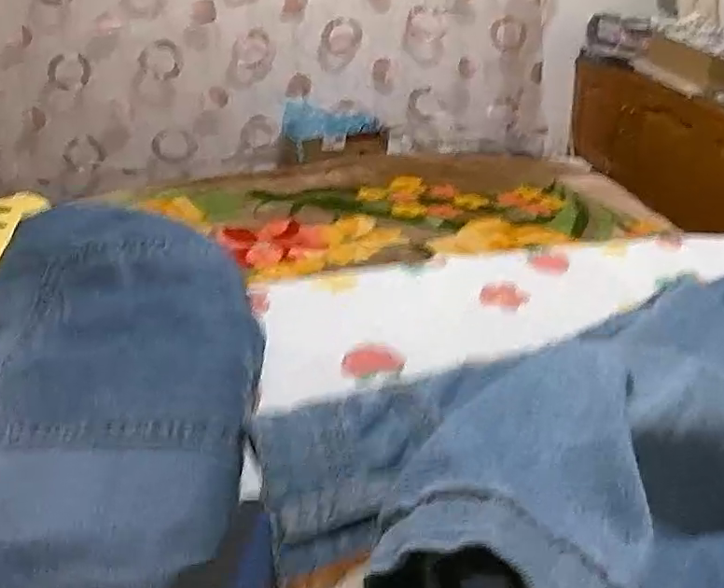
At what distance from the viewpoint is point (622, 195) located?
1.38 metres

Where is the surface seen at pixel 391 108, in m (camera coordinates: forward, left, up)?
(2.038, -0.106, 0.679)

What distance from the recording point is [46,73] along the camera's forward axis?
1.65m

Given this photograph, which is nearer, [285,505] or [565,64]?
[285,505]

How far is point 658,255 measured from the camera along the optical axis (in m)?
0.45

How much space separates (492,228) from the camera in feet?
3.69

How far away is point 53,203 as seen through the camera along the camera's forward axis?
1.87 metres

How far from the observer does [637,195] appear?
6.157ft

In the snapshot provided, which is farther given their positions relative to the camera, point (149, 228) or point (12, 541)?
point (149, 228)

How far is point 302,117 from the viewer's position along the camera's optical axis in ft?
6.34

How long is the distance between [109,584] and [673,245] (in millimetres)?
501

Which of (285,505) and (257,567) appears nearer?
(257,567)

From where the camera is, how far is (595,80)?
2.01 metres

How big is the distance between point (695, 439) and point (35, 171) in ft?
6.94

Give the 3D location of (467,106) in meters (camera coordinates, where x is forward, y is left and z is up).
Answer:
(2.085, -0.394, 0.714)

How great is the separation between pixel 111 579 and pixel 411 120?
206.7 cm

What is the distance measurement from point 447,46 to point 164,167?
43.02 inches
